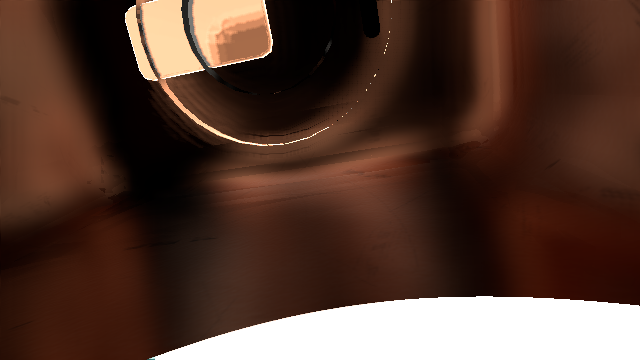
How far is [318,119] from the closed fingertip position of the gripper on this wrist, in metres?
0.097

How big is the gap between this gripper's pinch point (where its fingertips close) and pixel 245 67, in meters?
0.099

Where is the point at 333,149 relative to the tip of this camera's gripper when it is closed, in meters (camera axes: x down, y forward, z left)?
(0.020, -0.097, 0.008)

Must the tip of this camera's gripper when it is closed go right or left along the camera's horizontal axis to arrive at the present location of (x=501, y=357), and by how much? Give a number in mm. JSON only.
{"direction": "right", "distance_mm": 17}

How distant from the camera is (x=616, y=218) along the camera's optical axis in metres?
0.022

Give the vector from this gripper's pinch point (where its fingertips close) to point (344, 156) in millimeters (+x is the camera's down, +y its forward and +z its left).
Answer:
(21, -98, 7)

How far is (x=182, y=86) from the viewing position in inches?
2.51

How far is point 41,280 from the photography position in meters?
0.033

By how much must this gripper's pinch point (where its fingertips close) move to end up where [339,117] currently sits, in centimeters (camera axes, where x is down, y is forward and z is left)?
(1.5, -9.6, 0.7)

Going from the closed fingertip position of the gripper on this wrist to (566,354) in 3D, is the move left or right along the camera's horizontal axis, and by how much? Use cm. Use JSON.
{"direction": "right", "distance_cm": 2.5}

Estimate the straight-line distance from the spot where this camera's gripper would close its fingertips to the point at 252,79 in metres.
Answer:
0.098

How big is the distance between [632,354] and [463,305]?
2.3cm

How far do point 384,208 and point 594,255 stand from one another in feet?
0.061

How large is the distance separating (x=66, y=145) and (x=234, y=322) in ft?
0.185

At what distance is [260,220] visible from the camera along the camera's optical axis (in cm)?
4.0

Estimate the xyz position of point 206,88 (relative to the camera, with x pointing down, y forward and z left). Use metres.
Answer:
(-0.016, 0.063, 0.019)

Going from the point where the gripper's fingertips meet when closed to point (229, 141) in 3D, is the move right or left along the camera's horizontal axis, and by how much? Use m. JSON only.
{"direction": "left", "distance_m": 0.026}
